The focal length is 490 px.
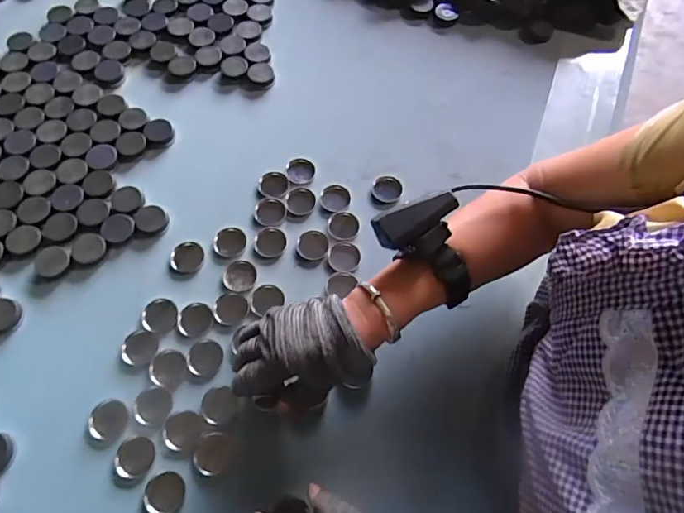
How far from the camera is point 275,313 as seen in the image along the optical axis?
1.383 ft

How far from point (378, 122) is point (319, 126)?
7.2 centimetres

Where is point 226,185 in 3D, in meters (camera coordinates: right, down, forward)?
(-0.131, -0.080, 0.550)

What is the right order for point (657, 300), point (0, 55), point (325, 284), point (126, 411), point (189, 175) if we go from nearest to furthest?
point (657, 300), point (126, 411), point (325, 284), point (189, 175), point (0, 55)

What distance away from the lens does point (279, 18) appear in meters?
0.664

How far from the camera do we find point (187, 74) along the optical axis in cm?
61.1

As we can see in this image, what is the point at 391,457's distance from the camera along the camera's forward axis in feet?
1.460

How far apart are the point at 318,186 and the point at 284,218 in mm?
56

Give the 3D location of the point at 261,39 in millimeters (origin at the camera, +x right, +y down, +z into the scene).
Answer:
(-105, -285, 639)

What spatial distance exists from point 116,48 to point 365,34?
327 mm

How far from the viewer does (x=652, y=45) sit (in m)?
1.615

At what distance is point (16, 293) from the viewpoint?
1.577 feet

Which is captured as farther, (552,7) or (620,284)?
(552,7)

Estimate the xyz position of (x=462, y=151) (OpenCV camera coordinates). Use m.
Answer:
(0.144, -0.126, 0.585)

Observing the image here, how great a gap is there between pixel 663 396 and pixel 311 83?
1.700 feet

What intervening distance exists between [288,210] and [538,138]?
31.5 cm

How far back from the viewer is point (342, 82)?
24.62 inches

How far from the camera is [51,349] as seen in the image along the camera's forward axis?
18.06 inches

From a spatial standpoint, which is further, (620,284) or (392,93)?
(392,93)

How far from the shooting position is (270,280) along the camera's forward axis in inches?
19.67

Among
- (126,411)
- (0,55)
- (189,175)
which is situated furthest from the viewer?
(0,55)

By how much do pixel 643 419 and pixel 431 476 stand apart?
0.239 m
